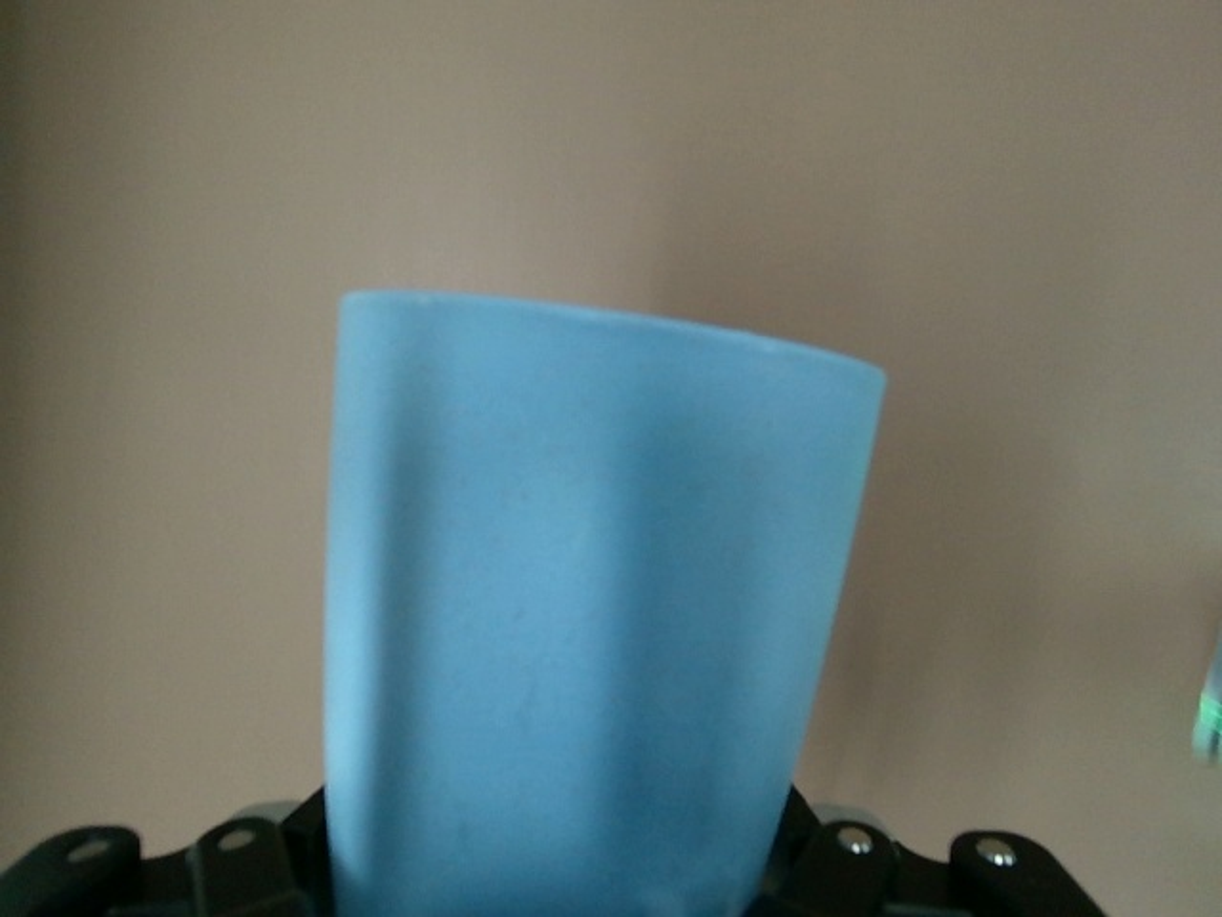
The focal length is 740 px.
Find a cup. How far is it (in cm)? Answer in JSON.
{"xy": [592, 516], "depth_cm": 10.2}
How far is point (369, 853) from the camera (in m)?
0.113
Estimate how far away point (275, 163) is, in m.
0.508
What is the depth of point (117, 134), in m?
0.507
